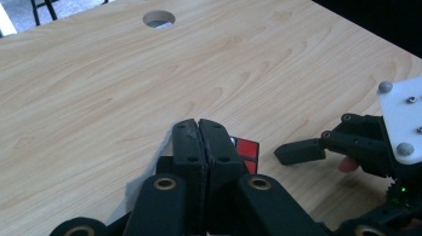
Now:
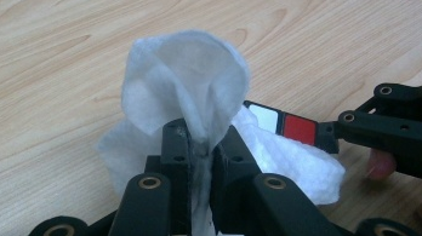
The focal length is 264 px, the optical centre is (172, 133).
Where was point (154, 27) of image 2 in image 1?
[156, 90]
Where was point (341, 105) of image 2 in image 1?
[291, 137]
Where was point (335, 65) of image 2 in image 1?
[286, 109]
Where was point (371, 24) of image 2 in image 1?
[312, 79]
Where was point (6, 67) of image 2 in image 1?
[56, 122]
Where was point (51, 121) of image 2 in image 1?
[88, 157]
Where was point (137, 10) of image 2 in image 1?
[144, 79]
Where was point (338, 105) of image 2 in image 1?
[289, 137]
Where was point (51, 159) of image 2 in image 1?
[89, 182]
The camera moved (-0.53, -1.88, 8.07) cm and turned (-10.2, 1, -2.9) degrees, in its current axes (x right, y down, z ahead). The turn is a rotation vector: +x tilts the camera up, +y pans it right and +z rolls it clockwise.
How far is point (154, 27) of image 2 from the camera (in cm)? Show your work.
In image 1: (156, 90)
Lens distortion: small
With the camera's turn undone = (156, 90) rotated by (10.2, -1, 2.9) degrees = (154, 39)
Shift in y = 39 - 27 = 12 px
Pixels from centre = 39 - 133 = -94 px
Depth = (focal length · move down - pixels from centre · move ahead) / shift = (264 · (-1.88) - (-94) · 8.07) / 12 = (-496.32 - (-758.58)) / 12 = 262.26 / 12 = 21.9 cm
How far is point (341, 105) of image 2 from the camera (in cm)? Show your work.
In image 1: (291, 137)
Lens distortion: small
With the camera's turn undone = (291, 137) rotated by (10.2, -1, 2.9) degrees = (288, 96)
Shift in x = 288 - 341 = -53 px
Pixels from centre = 288 - 172 = 116 px
Depth = (focal length · move right - pixels from centre · move ahead) / shift = (264 · (-0.53) - 116 · 8.07) / (-53) = (-139.92 - 936.12) / (-53) = -1076.04 / (-53) = 20.3 cm
